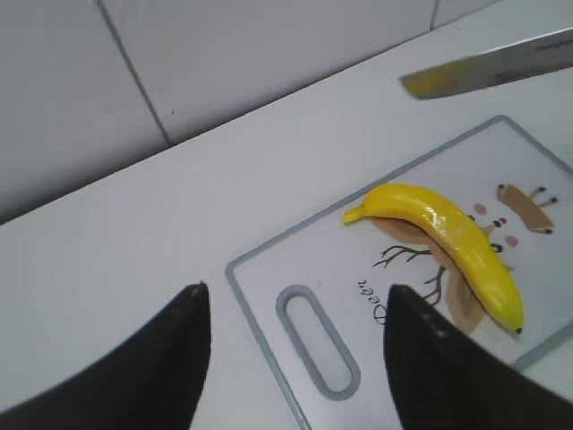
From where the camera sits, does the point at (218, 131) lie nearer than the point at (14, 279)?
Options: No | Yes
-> No
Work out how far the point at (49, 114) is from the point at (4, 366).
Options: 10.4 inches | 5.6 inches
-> 10.4 inches
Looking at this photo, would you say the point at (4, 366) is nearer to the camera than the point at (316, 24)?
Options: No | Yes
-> Yes
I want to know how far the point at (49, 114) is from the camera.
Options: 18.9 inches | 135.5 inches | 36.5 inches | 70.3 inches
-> 18.9 inches
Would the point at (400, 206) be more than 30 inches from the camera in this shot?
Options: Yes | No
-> No
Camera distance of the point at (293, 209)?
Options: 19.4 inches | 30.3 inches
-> 19.4 inches
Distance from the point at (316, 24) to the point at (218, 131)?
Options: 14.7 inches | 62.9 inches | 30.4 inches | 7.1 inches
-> 7.1 inches
